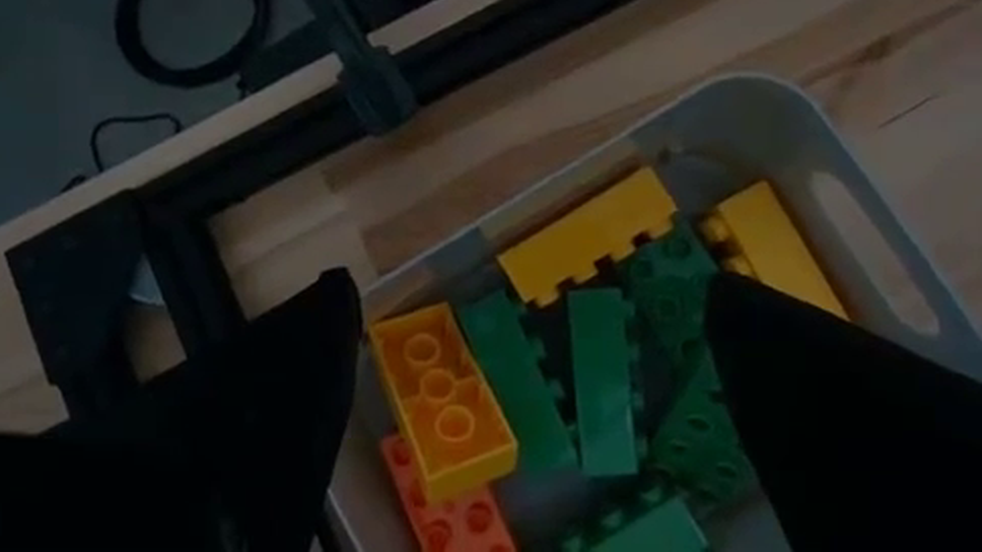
Prompt: Which way, up or down in the image, would the orange-yellow brick @ 451,421 have to slide to end up at the yellow brick @ 753,234?
Response: up

Prompt: Which horizontal direction does the orange-yellow brick @ 451,421 take toward the yellow brick @ 753,234 in this image, right or left?
Response: right

Prompt: For the grey bin @ 745,132 to end up at the orange-yellow brick @ 451,421, does it shift right or left?
Response: left

Prompt: In the image, is the grey bin @ 745,132 up or down from the yellow brick @ 753,234?
Response: up

